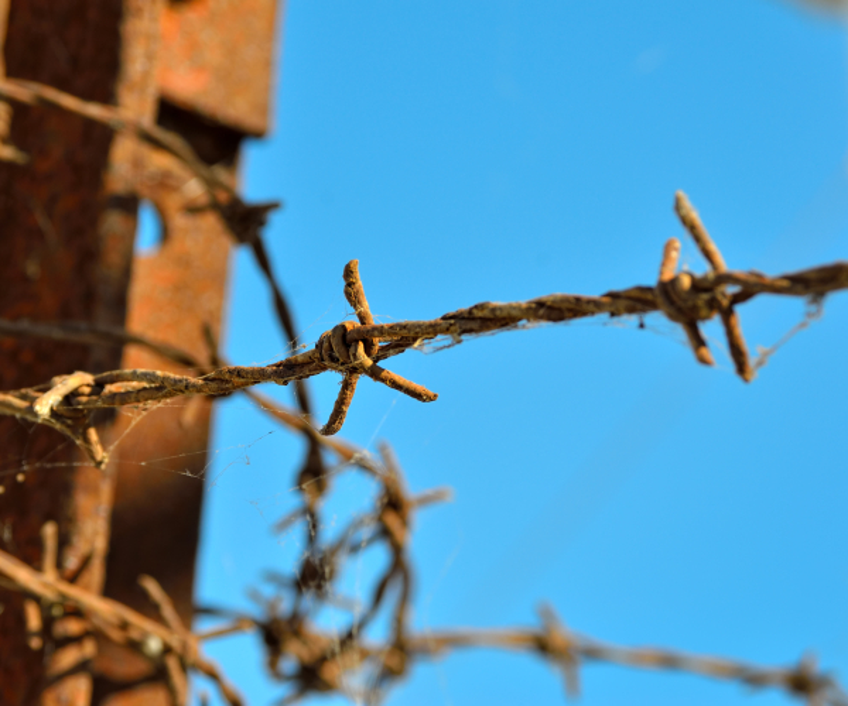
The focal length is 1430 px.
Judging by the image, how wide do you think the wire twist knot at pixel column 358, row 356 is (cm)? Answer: It's about 2.5 centimetres across.
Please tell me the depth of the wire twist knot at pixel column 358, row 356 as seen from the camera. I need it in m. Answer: It's roughly 0.309 metres from the lens.
